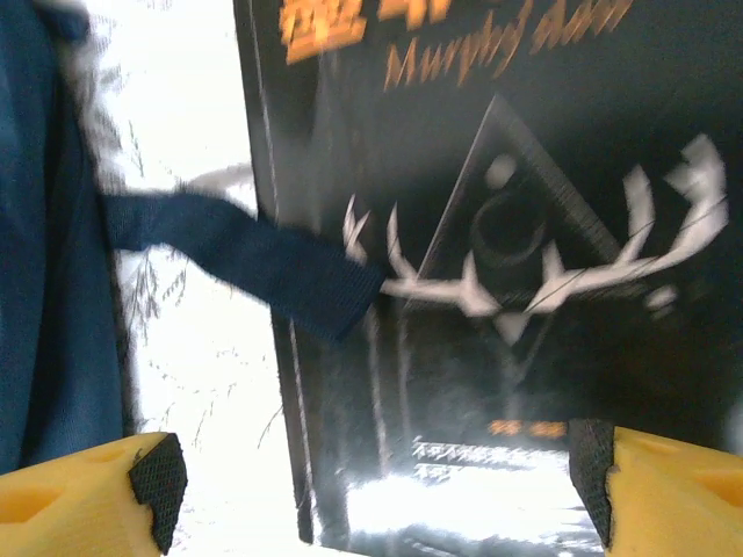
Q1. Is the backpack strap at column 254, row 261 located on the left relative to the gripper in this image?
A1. yes

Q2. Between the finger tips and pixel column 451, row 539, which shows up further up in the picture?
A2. the finger tips

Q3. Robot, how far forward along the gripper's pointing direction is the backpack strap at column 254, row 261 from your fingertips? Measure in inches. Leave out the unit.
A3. 2.2

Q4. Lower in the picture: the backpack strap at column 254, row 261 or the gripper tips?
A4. the gripper tips

